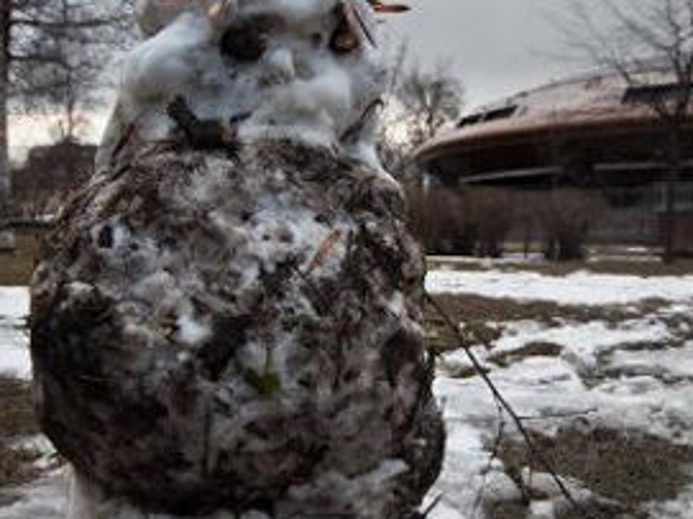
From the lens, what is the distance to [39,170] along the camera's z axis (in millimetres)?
34124

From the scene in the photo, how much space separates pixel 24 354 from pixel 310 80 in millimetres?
5315

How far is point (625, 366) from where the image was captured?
5899 millimetres

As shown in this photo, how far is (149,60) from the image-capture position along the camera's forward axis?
4.96 ft

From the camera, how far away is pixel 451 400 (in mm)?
4761

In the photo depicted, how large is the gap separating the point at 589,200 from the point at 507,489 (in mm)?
22503

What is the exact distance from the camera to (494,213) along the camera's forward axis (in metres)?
22.8

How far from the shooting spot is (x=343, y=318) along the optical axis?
1355 mm

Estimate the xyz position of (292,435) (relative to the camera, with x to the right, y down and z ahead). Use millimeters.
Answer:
(-80, 277, 1302)

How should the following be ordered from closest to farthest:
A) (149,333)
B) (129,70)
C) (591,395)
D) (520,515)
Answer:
1. (149,333)
2. (129,70)
3. (520,515)
4. (591,395)

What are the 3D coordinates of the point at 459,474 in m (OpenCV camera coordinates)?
(0.49, 0.92, 3.46)

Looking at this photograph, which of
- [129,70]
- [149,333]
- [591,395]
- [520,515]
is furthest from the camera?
[591,395]

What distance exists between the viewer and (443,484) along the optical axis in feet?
10.9

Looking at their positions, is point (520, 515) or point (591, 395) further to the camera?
point (591, 395)

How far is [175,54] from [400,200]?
460 mm

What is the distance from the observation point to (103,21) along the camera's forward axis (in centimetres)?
1767

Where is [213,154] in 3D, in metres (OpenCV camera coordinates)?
(-0.21, -0.17, 1.45)

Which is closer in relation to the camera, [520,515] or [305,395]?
[305,395]

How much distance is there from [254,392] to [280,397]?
0.13 feet

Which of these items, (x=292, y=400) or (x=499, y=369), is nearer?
(x=292, y=400)

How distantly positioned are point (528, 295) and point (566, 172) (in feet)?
89.5

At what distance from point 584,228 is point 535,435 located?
20.2 metres

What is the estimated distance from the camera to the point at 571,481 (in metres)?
3.37
